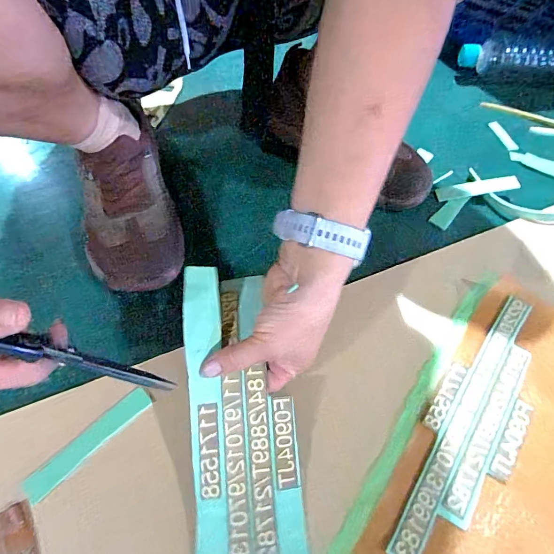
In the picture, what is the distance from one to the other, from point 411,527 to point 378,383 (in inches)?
4.19

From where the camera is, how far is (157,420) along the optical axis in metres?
0.31

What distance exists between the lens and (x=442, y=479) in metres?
0.28

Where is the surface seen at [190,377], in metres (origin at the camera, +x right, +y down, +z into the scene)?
(-0.066, 0.077, 0.274)

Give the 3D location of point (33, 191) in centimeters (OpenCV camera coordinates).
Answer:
(-30.4, -10.7, 44.8)

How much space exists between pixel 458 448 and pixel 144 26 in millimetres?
415

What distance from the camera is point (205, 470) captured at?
26.6 cm

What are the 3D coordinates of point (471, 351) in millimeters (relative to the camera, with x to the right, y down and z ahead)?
(182, 70, 337)

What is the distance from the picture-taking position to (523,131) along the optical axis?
539mm

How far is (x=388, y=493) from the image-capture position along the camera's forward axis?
0.28 metres

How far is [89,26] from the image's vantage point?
0.24m

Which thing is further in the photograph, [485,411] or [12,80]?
[485,411]

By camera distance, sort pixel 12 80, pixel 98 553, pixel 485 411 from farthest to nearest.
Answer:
1. pixel 485 411
2. pixel 98 553
3. pixel 12 80

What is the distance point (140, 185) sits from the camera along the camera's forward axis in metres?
0.39

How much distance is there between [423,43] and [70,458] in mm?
396

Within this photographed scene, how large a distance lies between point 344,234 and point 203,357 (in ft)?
0.46

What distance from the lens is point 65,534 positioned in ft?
0.87

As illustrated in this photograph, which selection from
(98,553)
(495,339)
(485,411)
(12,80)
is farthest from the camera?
(495,339)

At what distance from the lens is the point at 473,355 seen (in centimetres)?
33.5

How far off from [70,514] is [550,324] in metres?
0.44

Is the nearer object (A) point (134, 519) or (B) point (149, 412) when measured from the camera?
(A) point (134, 519)

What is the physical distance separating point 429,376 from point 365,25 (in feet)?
0.91

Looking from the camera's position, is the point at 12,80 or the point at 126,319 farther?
the point at 126,319
